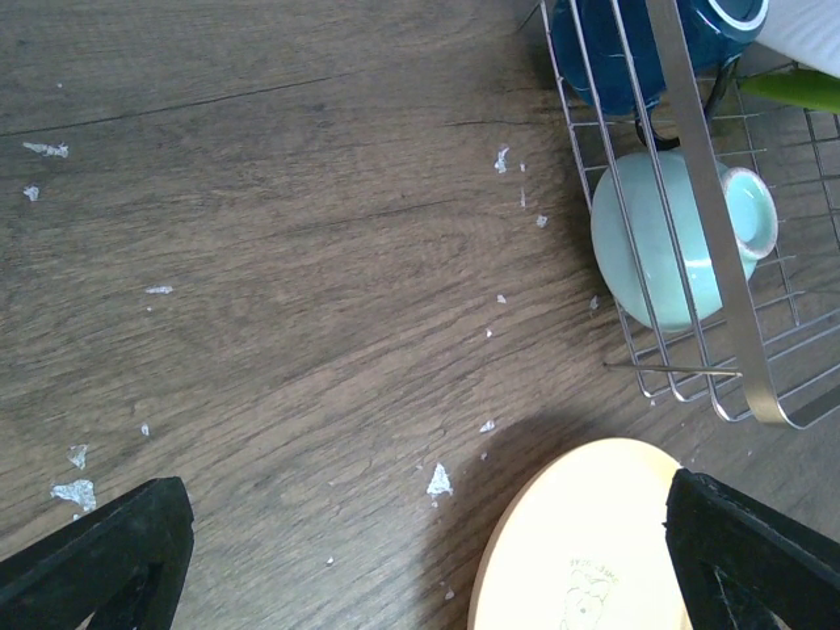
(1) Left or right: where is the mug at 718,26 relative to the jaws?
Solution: right
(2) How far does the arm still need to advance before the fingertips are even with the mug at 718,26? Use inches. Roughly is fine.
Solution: 9
